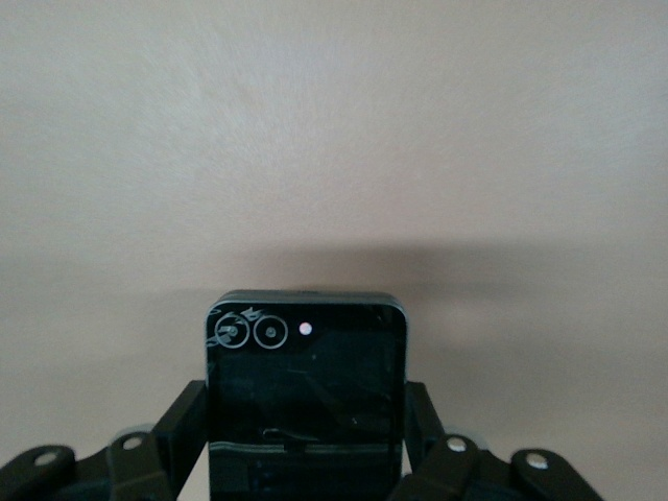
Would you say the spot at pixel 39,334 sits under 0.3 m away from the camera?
Yes.
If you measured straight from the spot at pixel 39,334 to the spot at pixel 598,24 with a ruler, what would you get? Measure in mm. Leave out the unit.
309
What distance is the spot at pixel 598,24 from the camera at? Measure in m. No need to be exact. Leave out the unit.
0.19
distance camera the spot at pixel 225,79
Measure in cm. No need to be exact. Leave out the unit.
19
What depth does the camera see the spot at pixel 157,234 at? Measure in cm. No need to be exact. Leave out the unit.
20
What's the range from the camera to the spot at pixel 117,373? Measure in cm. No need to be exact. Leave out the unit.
20
